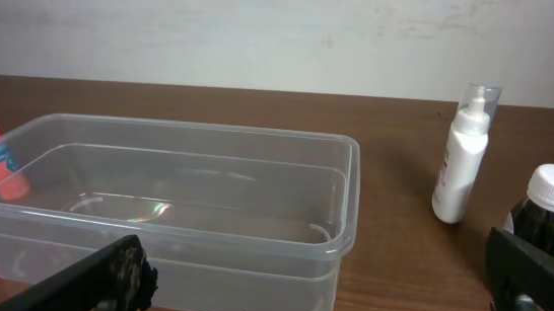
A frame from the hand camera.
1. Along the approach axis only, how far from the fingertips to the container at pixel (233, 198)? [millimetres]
Around 214 millimetres forward.
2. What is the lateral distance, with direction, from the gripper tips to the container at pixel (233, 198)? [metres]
Maybe 0.072 metres left.
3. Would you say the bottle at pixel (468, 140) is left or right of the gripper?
Should be right.
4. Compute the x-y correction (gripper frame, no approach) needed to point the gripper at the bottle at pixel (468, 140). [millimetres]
You'd move 149 millimetres right and 57 millimetres down.
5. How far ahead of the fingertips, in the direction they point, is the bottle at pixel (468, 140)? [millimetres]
Looks like 194 millimetres.
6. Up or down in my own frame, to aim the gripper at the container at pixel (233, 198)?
Move the gripper down.
